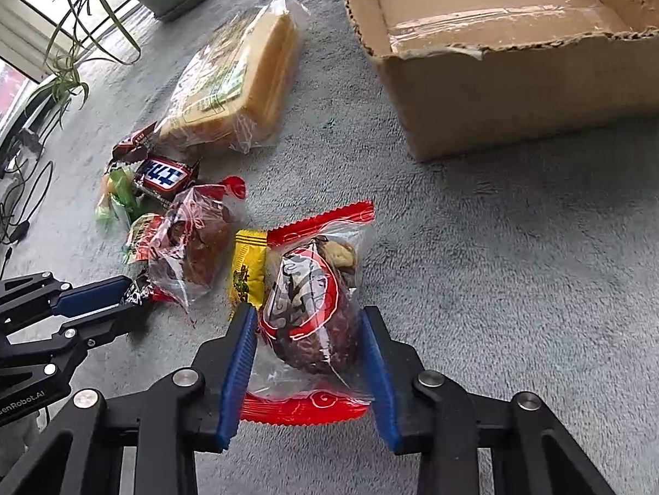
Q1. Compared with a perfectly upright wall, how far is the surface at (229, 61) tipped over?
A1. 80 deg.

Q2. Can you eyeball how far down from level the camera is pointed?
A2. 61 deg.

